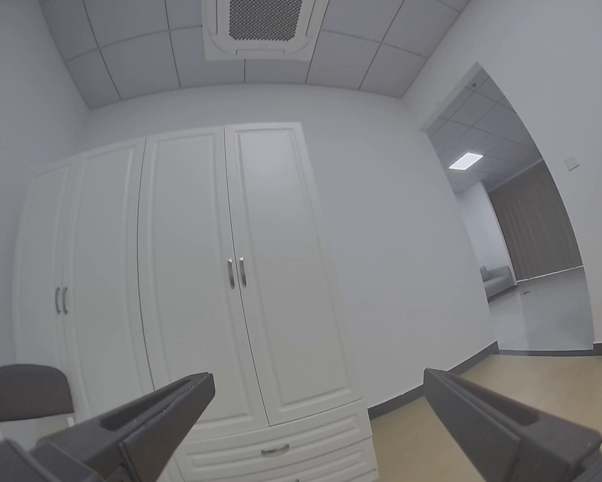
Order the spot at (429, 216) and the spot at (491, 119) by distance to the camera: which is closest? the spot at (429, 216)
How much distance separates the camera from the spot at (502, 195)? about 528 cm
Depth estimate for the spot at (464, 325), please. about 156 cm
